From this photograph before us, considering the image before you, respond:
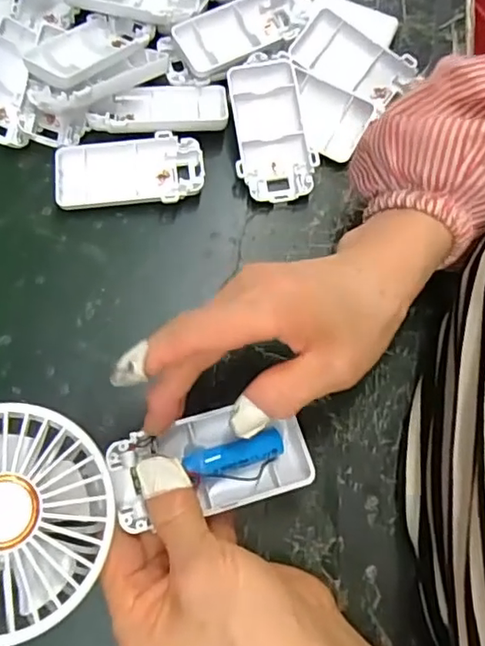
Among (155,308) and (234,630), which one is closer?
(234,630)

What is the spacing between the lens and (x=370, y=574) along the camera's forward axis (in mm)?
302

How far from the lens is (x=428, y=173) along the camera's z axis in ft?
0.882

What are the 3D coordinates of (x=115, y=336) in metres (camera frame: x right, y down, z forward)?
(-0.076, 0.007, 0.326)

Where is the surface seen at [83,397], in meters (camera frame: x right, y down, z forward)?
(-0.091, 0.041, 0.314)

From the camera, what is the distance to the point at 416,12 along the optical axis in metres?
0.426

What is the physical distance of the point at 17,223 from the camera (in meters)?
0.345

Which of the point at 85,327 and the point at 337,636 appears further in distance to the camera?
the point at 85,327

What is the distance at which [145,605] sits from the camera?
22.6 cm

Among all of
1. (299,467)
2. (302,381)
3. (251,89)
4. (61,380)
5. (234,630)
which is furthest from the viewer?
(251,89)

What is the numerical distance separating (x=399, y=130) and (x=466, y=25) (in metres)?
0.233

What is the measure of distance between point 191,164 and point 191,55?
3.78 inches

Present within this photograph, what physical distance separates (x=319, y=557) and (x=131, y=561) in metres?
0.104

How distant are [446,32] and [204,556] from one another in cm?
41.1

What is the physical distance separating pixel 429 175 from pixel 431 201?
12 millimetres

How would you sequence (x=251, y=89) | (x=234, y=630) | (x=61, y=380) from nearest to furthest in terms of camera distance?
(x=234, y=630) < (x=61, y=380) < (x=251, y=89)

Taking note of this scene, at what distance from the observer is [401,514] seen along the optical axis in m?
0.311

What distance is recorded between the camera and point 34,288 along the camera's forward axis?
33.2 cm

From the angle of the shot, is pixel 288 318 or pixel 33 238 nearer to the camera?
pixel 288 318

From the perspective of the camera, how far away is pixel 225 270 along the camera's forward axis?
34.7 centimetres

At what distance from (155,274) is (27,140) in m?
0.127

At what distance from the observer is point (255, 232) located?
0.358m

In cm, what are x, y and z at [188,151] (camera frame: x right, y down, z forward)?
(-3.6, -11.4, 35.7)
